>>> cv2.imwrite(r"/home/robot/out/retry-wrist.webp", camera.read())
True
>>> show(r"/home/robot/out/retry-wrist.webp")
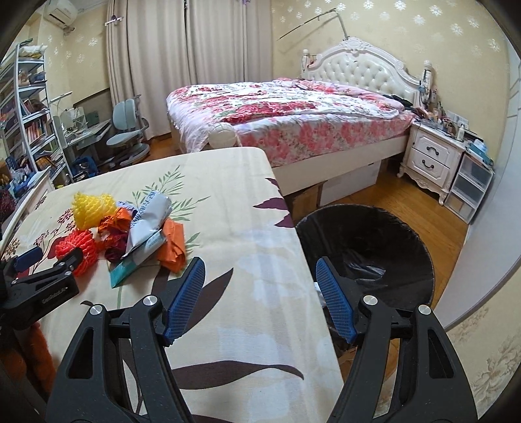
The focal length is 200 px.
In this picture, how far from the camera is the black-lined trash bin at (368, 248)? 39.1 centimeters
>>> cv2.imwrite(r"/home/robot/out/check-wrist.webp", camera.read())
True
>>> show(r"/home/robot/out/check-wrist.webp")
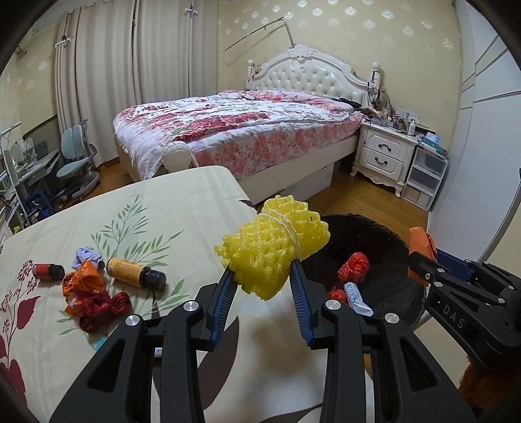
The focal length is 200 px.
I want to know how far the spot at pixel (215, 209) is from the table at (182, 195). 7.4 centimeters
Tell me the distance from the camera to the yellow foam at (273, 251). 10.7 centimeters
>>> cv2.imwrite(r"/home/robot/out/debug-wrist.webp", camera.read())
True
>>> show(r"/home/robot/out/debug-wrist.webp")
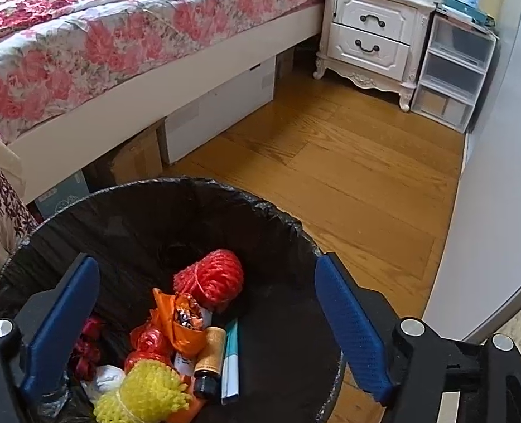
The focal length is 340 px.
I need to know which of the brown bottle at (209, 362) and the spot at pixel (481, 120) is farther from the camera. the spot at pixel (481, 120)
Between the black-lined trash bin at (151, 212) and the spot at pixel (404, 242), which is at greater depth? the spot at pixel (404, 242)
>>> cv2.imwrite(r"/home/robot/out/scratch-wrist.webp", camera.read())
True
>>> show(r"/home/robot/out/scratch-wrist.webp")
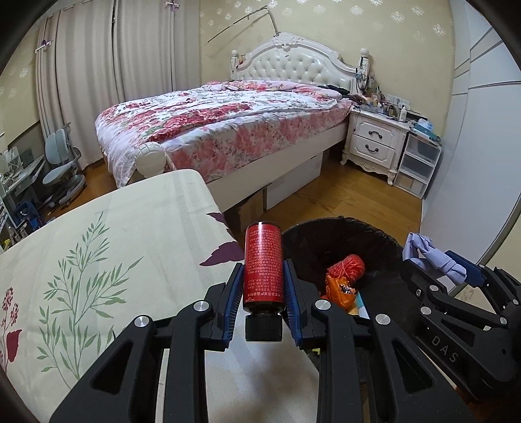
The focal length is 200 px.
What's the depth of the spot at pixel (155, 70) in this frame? 189.7 centimeters
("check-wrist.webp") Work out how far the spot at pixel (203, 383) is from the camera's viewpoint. 11.0 centimeters
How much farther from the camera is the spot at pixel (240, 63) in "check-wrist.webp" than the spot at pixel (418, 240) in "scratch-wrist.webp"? 231.5 centimeters
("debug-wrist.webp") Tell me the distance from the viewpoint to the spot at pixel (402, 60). 140.7 centimeters
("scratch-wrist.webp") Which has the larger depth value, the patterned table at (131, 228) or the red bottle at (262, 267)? the patterned table
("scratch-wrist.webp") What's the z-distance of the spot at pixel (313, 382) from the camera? 11.2 centimeters
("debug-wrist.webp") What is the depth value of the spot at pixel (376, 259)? 96.1 centimeters
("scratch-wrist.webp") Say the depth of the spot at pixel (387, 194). 139.6 centimeters
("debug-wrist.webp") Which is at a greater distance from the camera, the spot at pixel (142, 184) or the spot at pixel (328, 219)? the spot at pixel (328, 219)
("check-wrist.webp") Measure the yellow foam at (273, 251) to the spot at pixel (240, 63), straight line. 343.0 centimeters
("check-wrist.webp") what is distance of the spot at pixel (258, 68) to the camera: 232.0 centimeters
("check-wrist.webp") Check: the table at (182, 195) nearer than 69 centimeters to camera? yes
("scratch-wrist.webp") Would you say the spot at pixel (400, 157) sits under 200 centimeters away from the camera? yes
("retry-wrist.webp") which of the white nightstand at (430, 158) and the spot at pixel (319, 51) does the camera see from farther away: the spot at pixel (319, 51)
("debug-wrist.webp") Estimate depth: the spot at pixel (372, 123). 146.9 centimeters
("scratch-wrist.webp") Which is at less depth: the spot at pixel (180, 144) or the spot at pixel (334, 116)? the spot at pixel (180, 144)
